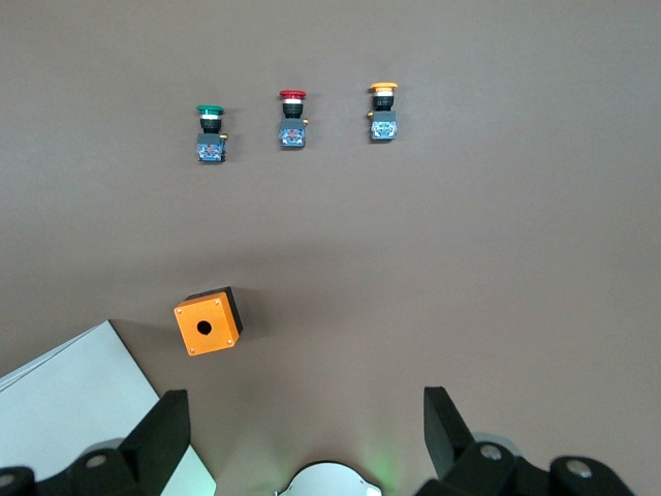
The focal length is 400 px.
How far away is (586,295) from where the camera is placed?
0.641 metres

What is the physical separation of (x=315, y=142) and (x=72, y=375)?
0.460 meters

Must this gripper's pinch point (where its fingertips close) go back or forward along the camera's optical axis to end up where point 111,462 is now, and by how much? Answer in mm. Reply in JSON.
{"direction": "back", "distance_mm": 61}

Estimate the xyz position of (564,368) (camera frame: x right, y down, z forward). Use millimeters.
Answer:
(389, 200, 666)

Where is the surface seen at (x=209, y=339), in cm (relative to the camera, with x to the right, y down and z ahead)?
(-18.3, 13.3, 59.1)

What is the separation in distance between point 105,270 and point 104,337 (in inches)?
4.14

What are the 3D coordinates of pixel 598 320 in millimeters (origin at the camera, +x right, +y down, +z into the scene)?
(435, 117, 649)

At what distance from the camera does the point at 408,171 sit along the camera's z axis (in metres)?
0.602

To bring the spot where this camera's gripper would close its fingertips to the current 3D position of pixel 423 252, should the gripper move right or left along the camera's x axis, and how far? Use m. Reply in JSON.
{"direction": "right", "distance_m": 0.153}

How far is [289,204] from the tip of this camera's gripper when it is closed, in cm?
47.1

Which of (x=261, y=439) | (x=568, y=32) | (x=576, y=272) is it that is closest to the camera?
(x=568, y=32)

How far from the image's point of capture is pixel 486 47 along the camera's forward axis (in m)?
0.567

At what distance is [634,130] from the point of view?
0.589m

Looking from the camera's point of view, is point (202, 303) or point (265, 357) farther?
point (265, 357)

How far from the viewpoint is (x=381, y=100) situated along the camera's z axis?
1.836 ft

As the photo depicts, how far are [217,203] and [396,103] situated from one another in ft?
1.004

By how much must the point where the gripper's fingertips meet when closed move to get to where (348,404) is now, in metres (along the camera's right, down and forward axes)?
(0.037, 0.204, 0.516)

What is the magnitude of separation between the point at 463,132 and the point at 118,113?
0.512m

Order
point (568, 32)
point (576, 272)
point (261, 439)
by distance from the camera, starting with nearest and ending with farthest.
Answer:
point (568, 32) → point (576, 272) → point (261, 439)

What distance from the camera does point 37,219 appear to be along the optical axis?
617 mm

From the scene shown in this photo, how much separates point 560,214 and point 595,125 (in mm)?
138

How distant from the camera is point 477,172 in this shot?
1.977ft

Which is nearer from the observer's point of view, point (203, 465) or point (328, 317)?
point (328, 317)

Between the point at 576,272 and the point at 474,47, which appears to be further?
the point at 576,272

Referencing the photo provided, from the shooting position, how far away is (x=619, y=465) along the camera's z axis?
0.703 m

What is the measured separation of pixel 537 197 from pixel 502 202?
5.4 cm

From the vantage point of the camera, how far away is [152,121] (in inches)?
23.20
